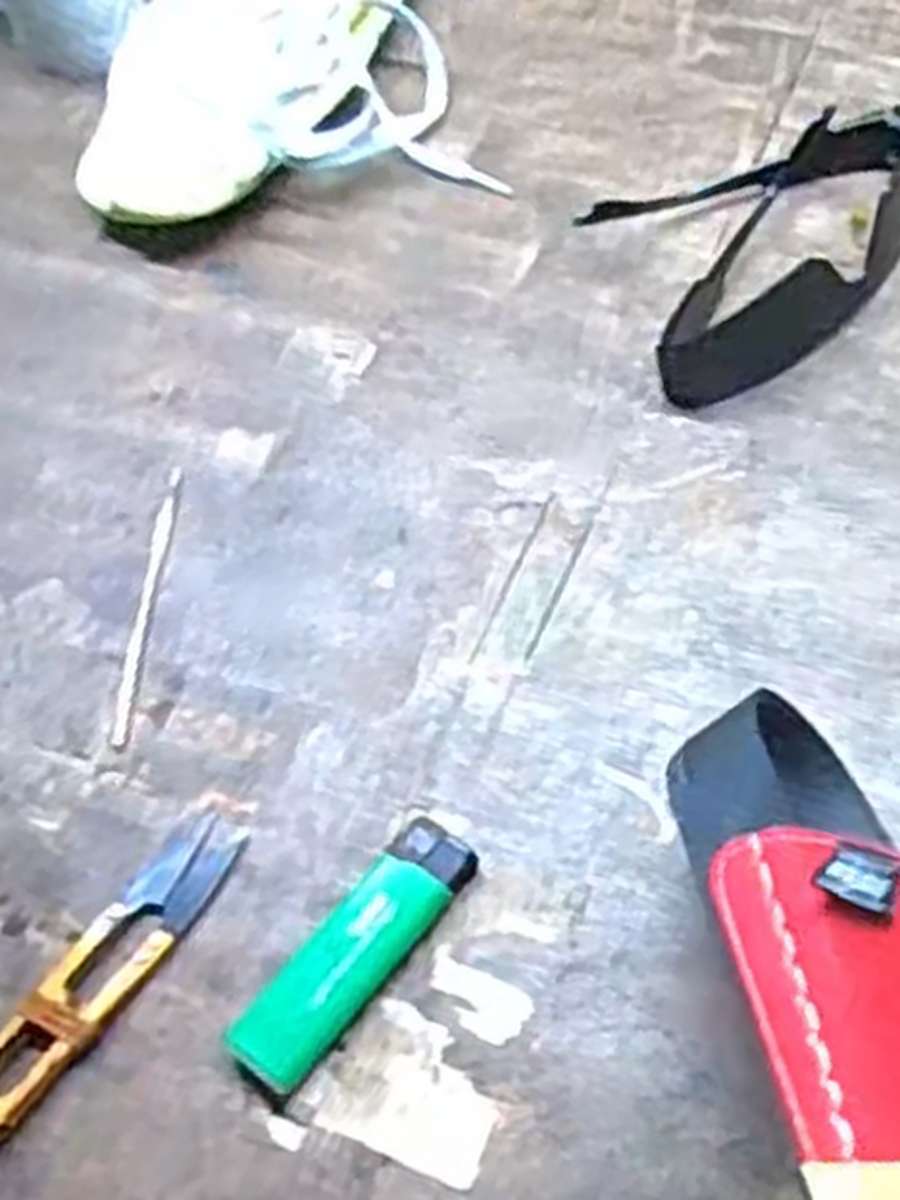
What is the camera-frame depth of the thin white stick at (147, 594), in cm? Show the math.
Edges: (174, 470), (115, 755)
Physical span across the view ≈ 9.5 cm
Span in pixels = √((174 − 115)² + (755 − 470)²) = 291 px
Focal length ≈ 1430 px
Depth = focal length × physical span ÷ span in pixels = 1430 × 9.5 ÷ 291 = 46.7 cm
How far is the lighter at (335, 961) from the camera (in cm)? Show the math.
Edges: (456, 836), (246, 1078)
Physical span across the view ≈ 8.9 cm
Span in pixels = √((456 − 246)² + (1078 − 836)²) = 320 px
Depth = focal length × physical span ÷ span in pixels = 1430 × 8.9 ÷ 320 = 39.8 cm
